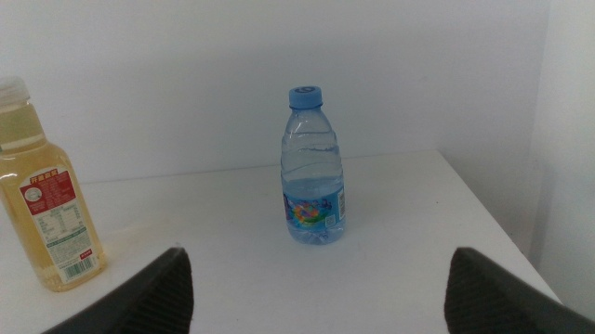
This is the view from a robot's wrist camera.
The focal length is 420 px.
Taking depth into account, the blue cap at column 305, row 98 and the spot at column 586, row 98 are 14.2 in apart.
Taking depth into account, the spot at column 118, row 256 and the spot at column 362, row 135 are 14.8 in apart.
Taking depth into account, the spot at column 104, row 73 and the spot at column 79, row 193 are 10.1 in apart.
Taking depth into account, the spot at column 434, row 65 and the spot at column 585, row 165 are 9.0 in apart.
